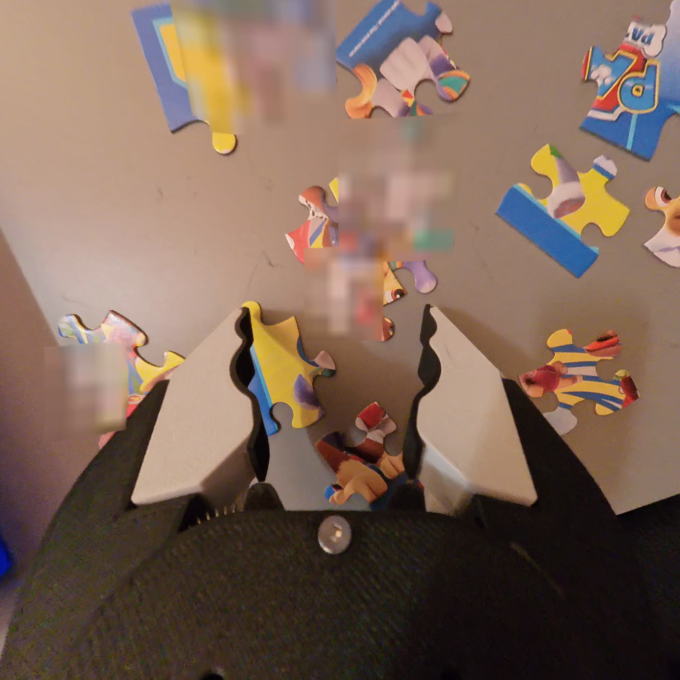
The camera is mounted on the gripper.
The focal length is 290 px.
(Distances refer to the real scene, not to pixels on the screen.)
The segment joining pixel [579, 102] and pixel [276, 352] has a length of 20.7cm.
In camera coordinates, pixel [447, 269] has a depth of 15.6cm.
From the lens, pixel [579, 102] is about 14.9cm away.
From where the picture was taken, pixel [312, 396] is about 16.1cm away.
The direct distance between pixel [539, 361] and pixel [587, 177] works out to 10.1cm.
